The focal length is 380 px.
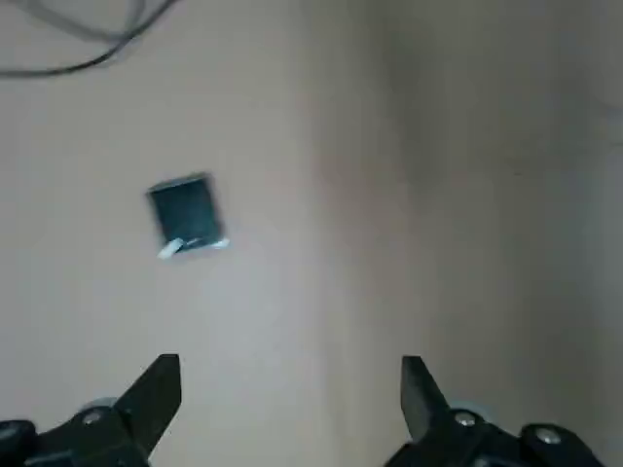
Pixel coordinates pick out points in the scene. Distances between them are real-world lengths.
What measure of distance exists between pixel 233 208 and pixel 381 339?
0.820 ft

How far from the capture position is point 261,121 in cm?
44.9

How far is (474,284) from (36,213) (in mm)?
554

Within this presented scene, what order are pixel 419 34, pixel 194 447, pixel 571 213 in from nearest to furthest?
pixel 419 34, pixel 571 213, pixel 194 447

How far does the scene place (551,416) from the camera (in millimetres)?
502

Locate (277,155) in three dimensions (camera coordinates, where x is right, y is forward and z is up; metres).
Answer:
(-0.042, 0.454, 0.101)

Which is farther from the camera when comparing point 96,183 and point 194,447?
point 194,447

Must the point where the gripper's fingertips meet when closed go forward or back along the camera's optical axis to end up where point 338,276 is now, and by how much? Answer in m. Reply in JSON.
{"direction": "forward", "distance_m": 0.319}

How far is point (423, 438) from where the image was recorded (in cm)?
8.7

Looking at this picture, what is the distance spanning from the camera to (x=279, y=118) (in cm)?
44.9

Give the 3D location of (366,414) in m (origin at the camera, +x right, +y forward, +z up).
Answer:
(0.071, 0.498, -0.233)

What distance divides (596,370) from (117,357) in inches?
24.71

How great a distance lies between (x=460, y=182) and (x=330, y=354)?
0.890ft

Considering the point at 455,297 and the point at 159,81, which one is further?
the point at 455,297

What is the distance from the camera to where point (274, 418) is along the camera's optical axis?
19.58 inches

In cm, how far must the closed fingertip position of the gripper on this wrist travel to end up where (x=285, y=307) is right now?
32.6

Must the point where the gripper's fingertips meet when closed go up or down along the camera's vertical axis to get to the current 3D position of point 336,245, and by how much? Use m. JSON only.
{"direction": "up", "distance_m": 0.042}

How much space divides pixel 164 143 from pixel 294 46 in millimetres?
193

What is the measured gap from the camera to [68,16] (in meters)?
0.432

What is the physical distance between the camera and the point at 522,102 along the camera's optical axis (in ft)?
1.476

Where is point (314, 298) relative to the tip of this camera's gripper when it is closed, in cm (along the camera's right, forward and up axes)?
(1.0, 32.2, -2.4)

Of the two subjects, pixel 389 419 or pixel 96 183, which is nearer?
pixel 96 183

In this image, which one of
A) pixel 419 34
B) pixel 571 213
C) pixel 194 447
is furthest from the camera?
pixel 194 447

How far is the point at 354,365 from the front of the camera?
1.605 feet

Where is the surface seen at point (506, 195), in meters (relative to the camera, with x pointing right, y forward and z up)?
(0.239, 0.464, 0.054)

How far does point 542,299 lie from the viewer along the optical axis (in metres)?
0.481
